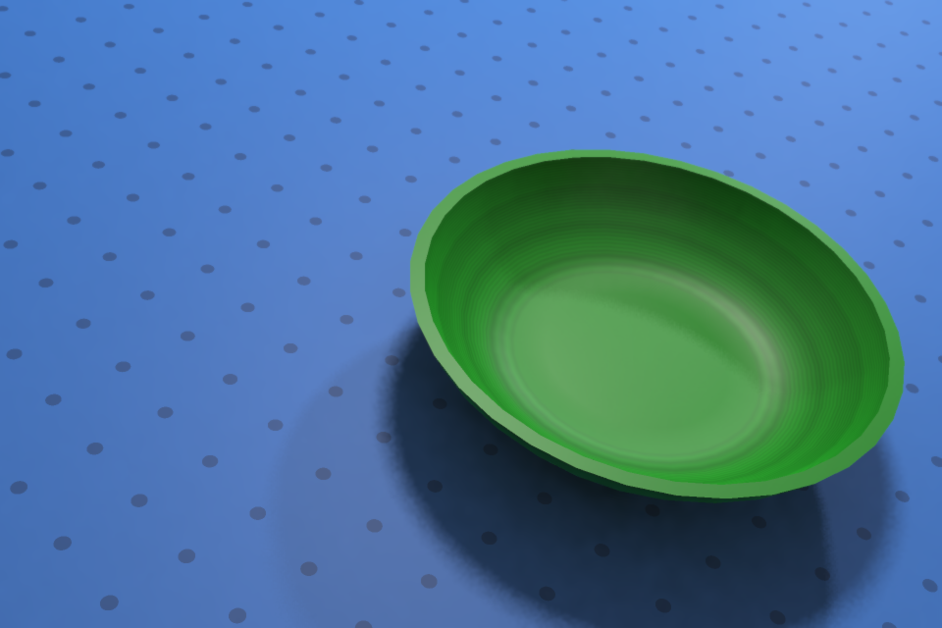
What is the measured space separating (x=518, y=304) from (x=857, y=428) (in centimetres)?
7.5

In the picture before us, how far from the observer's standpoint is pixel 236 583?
197 mm

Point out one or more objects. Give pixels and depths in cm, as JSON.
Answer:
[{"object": "bowl", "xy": [655, 326], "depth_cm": 25.4}]

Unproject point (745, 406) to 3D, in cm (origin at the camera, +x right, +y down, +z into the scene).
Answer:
(5.7, 1.9, 24.0)

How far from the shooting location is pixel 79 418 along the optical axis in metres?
0.218

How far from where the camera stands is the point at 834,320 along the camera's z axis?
249 mm

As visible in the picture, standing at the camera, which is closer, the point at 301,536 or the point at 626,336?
the point at 301,536

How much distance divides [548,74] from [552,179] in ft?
0.255

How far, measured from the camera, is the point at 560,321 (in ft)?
0.823

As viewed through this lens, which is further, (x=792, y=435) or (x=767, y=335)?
(x=767, y=335)

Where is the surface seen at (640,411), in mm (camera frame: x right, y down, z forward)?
(35, 20, 235)

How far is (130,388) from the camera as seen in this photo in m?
0.225

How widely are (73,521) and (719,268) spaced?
151mm

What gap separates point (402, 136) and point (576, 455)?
0.127 m

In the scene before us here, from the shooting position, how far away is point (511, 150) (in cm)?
30.2

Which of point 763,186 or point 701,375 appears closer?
point 701,375

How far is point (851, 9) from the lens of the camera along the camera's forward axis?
0.393 metres

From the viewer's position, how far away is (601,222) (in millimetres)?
270
